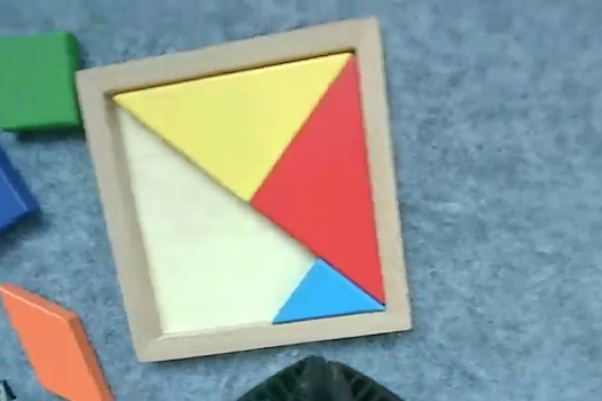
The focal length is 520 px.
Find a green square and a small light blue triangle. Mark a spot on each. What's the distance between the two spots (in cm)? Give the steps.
Green square: at (32, 77), depth: about 21.4 cm
Small light blue triangle: at (326, 296), depth: about 21.5 cm
Difference in the image plane: about 15.1 cm
Depth difference = 21.5 - 21.4 = 0.1 cm
Distance = sqrt(difference in the image plane^2 + depth difference^2) = sqrt(15.1^2 + 0.1^2) = 15.1 cm
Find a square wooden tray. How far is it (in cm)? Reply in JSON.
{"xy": [226, 57], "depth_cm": 20.5}
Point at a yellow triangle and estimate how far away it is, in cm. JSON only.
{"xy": [233, 113], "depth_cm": 20.7}
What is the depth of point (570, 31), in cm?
19.4
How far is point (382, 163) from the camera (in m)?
0.202
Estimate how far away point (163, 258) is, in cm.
22.9
